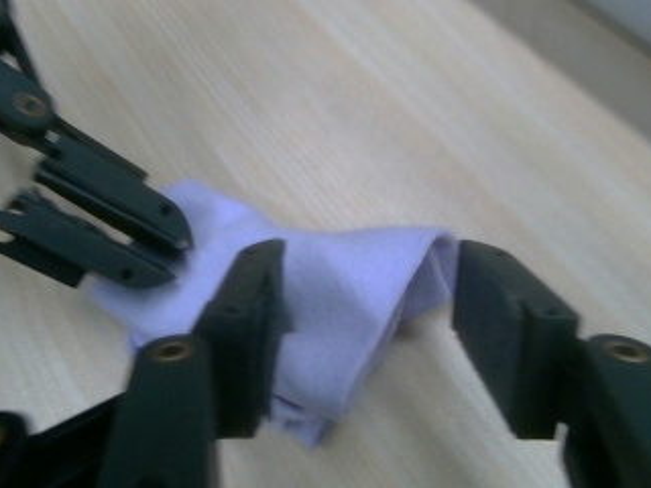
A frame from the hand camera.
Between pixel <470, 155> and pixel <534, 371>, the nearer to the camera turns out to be pixel <534, 371>.
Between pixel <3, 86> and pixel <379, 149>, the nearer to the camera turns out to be pixel <3, 86>.
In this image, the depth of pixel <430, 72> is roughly 6.6 in.
